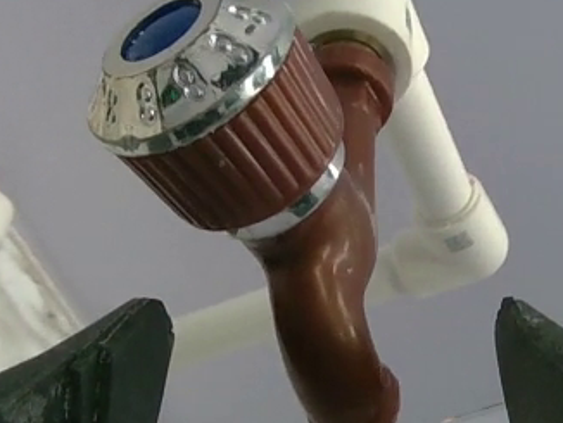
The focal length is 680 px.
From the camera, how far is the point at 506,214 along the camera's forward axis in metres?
0.548

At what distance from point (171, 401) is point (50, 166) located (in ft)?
0.855

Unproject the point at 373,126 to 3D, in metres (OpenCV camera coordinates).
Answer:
(0.023, -0.021, 0.167)

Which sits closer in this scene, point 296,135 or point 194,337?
point 296,135

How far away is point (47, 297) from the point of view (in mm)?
620

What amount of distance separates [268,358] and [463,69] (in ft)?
1.068

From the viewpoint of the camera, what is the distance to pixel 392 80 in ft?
0.606

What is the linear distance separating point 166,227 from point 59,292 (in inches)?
4.79

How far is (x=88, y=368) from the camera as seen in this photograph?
0.109 meters

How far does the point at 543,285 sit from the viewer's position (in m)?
0.570

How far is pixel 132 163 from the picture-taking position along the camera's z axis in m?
0.113

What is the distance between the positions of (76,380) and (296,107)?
5.3cm

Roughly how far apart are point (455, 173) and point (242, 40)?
0.558 feet

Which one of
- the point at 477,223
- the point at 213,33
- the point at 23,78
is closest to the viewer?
the point at 213,33

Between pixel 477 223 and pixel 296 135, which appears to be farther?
pixel 477 223

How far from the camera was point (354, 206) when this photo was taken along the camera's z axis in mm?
132

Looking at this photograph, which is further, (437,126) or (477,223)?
(477,223)

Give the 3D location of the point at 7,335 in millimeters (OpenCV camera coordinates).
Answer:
(-216, 99, 561)

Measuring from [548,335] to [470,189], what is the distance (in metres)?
0.166

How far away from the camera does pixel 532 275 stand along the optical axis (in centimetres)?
56.8

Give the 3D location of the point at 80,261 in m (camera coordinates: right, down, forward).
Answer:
(-0.179, 0.045, 0.629)

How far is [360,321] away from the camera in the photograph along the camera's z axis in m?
0.131

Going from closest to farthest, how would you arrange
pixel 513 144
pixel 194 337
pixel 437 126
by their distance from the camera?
pixel 437 126, pixel 194 337, pixel 513 144
